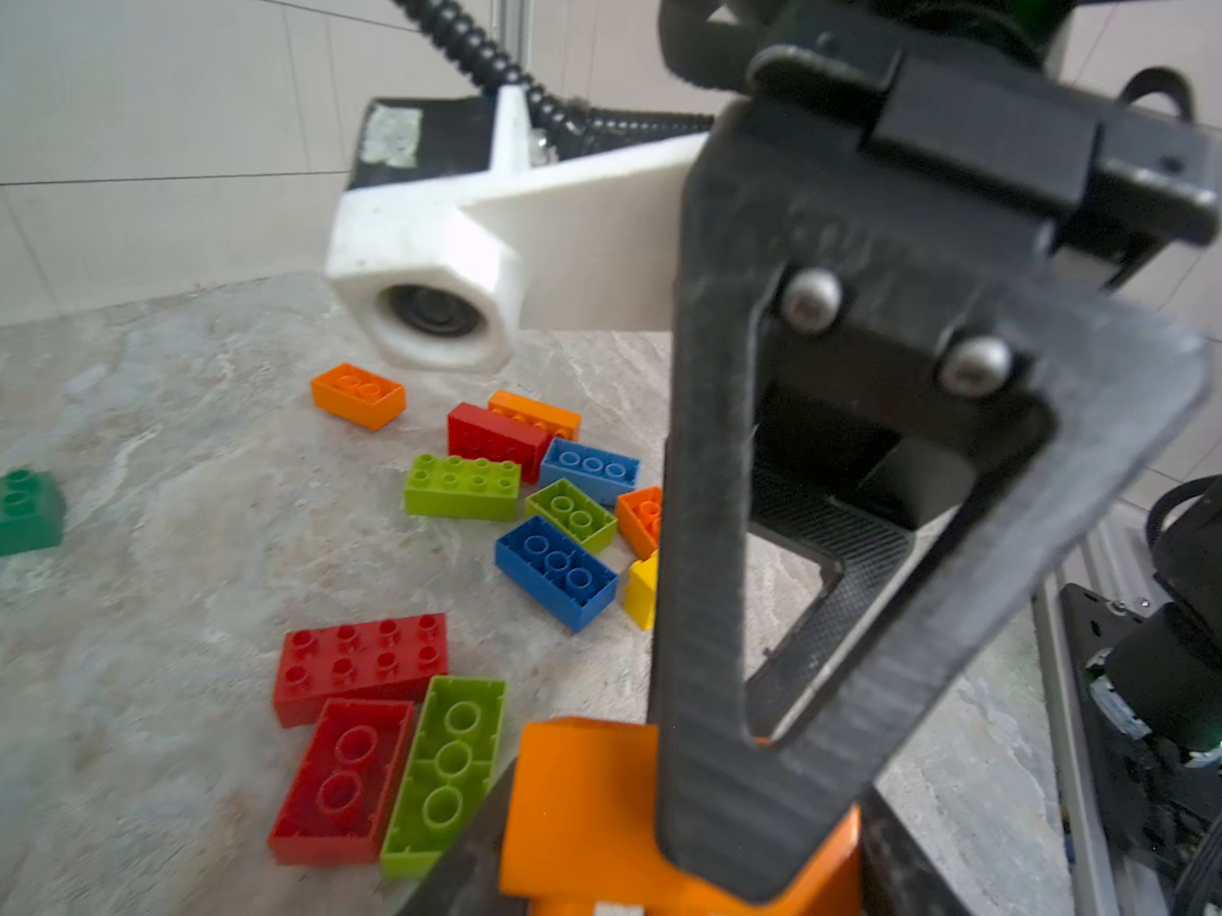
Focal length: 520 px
<question>Suppose you list the objects from nearest to farthest relative to the camera. Is the green brick near 451,761 listed later than the orange brick near 353,393?
[A] no
[B] yes</question>
<answer>[A]</answer>
<question>If a torch held at the camera lights two identical objects, which ends up lit more strongly, the orange brick near 353,393 or the green brick near 451,761?
[A] the green brick
[B] the orange brick</question>
<answer>[A]</answer>
<question>If you swept your eyes up from the bottom edge of the picture, which of the lime brick near 457,488 or the green brick near 451,761 would you come to first?
[A] the lime brick
[B] the green brick</question>
<answer>[B]</answer>
